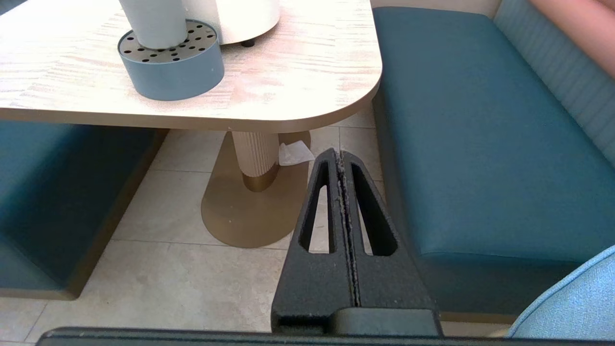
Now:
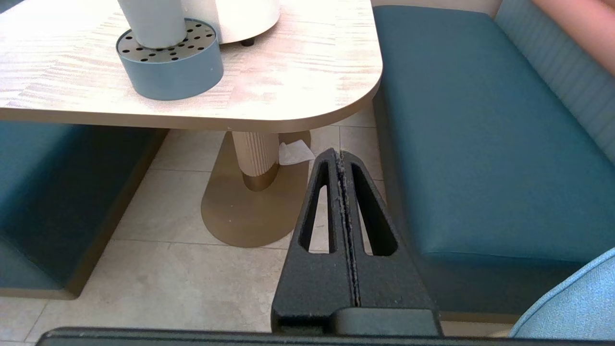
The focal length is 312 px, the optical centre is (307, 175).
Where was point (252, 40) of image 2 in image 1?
[253, 41]
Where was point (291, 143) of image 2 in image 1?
[291, 144]
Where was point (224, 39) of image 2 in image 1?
[224, 40]
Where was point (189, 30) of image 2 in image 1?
[190, 31]
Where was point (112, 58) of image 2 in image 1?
[113, 59]
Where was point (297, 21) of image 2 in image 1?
[297, 22]
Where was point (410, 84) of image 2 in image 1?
[410, 85]
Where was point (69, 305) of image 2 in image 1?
[69, 306]
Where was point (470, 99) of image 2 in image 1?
[469, 99]
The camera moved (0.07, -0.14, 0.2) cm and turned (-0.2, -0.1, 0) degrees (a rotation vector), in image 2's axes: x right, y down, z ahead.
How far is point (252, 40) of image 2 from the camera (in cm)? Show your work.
Match in image 1: (253, 41)
Lens distortion: small
Without the rotation = (253, 41) rotated by (0.2, 0.1, 0) degrees = (253, 40)
Parallax in x = 253 − 252 = 1 px, too small to triangulate
Depth by eye ≈ 47.5 cm
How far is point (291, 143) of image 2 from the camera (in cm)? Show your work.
Match in image 1: (291, 144)
Lens distortion: small
Without the rotation = (291, 144) rotated by (0.2, 0.1, 0) degrees = (292, 143)
Parallax in x = 292 − 291 = 1 px, too small to triangulate
Depth by eye ≈ 127.7 cm
